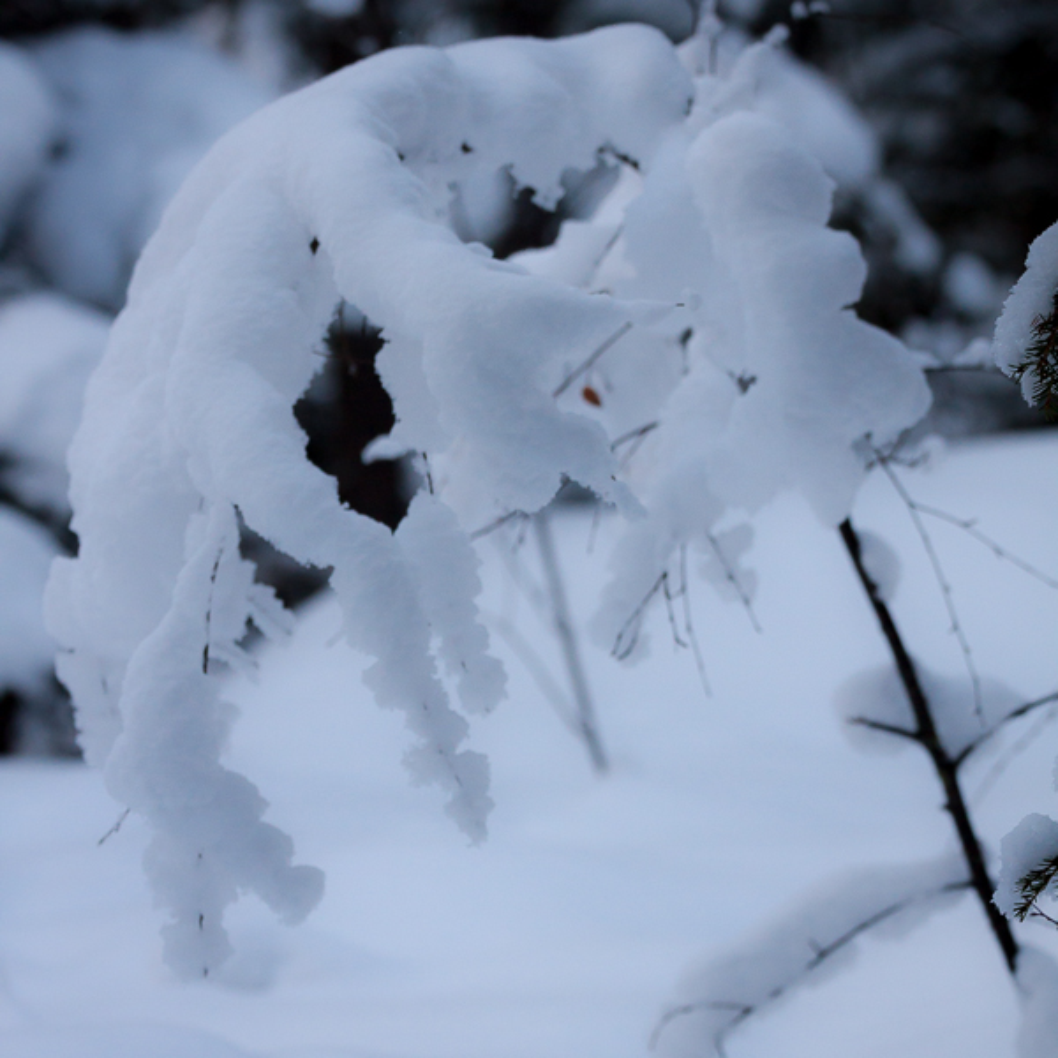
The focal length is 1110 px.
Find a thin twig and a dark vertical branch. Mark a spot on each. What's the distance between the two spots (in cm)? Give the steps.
Thin twig: pixel (801, 974), depth ~ 94.9 cm
Dark vertical branch: pixel (933, 752), depth ~ 93.8 cm
Gap in the image plane ~ 22.2 cm
Depth gap = 94.9 - 93.8 = 1.1 cm
Distance = sqrt(gap in the image plane**2 + depth gap**2) = sqrt(22.2**2 + 1.1**2) = 22.2 cm
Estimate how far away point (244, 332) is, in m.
0.734
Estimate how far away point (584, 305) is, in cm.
67.3
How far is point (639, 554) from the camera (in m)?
0.968
